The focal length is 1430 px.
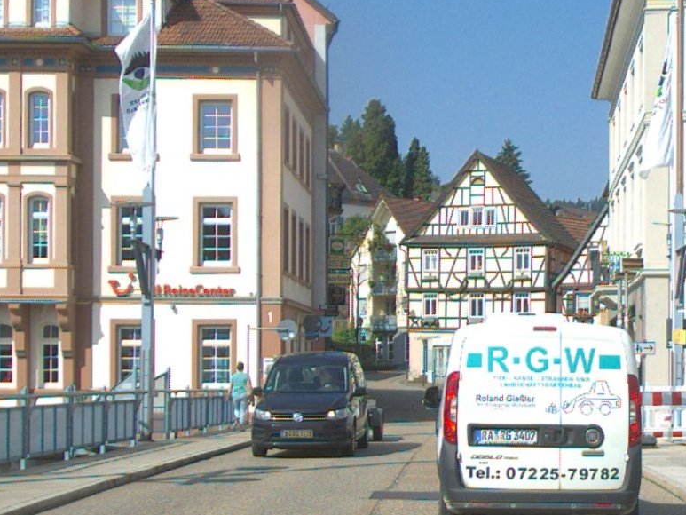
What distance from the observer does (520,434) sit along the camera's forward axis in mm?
11878

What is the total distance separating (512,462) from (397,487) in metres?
6.04

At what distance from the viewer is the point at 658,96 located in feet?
96.2

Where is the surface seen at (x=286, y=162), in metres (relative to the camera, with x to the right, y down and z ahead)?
(-1.70, -2.74, 45.11)

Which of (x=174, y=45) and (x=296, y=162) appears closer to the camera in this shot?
(x=174, y=45)

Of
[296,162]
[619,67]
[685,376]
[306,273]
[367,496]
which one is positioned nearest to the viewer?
[367,496]

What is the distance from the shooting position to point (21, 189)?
144 feet

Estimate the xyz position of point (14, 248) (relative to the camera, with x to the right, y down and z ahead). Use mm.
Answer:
(-9491, -212, 43928)

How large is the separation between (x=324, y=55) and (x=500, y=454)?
42838mm

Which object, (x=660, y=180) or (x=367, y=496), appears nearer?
(x=367, y=496)

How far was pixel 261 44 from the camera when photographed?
1733 inches

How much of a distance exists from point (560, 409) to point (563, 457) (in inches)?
15.2

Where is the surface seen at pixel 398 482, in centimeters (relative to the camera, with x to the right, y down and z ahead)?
(71, 275, 1839)

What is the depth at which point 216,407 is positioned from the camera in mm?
36763

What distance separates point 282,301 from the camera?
43745 mm

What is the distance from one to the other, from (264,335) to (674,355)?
57.1ft

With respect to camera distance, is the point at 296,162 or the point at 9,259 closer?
the point at 9,259

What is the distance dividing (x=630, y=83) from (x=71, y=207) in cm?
1694

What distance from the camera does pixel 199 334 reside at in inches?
1731

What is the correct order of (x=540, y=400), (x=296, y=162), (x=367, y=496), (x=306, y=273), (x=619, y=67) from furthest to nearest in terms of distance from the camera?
(x=306, y=273) → (x=296, y=162) → (x=619, y=67) → (x=367, y=496) → (x=540, y=400)

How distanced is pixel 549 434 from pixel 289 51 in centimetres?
3288

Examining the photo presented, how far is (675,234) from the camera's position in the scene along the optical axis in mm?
29118

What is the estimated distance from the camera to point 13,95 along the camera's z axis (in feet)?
145
